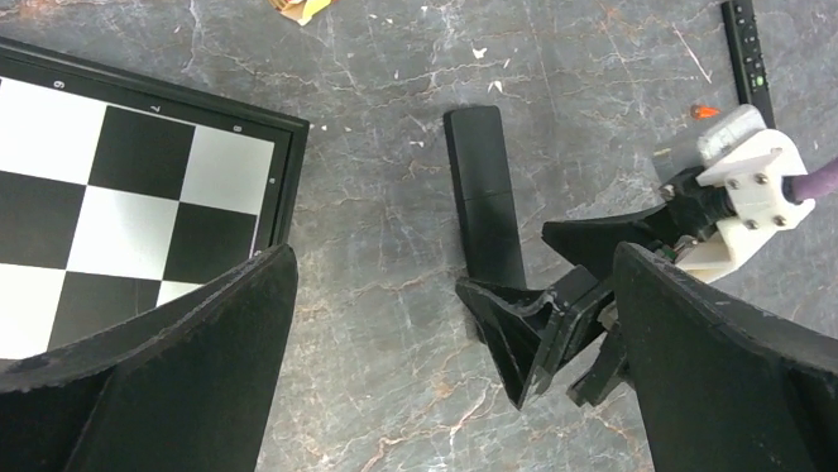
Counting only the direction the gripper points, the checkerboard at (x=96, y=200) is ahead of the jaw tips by 0.061 metres.
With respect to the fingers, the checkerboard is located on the left.
